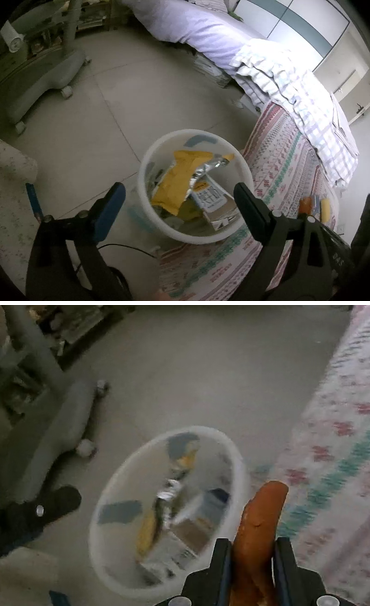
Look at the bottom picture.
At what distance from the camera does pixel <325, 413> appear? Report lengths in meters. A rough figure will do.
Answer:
It's about 0.23 m away.
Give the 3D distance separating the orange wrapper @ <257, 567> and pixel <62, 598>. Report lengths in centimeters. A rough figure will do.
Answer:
About 75 cm apart.
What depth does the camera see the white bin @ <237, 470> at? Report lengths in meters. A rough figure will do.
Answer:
Looks like 0.24 m.
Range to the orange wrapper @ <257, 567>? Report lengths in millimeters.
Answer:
It's 104 mm away.
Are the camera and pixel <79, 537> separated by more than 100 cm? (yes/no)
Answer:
no
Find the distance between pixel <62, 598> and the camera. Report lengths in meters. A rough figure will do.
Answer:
That's 0.67 m.
